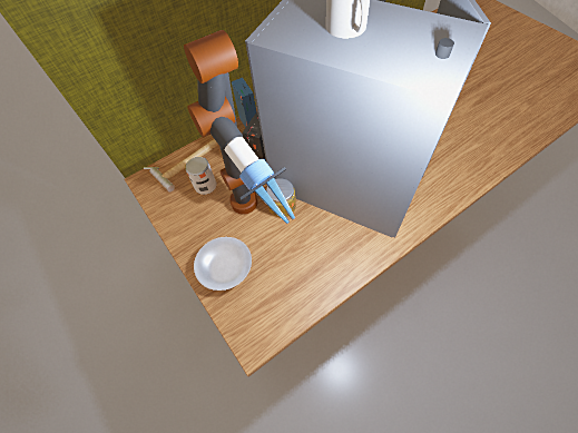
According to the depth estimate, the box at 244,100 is forty-seven inches from the camera.
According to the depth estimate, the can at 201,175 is forty-three inches from the camera.
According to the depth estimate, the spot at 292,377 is sixty-four inches from the camera.
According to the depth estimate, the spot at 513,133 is forty-nine inches from the camera.
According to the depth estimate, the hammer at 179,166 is forty-eight inches from the camera.
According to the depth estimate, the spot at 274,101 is thirty-three inches from the camera.
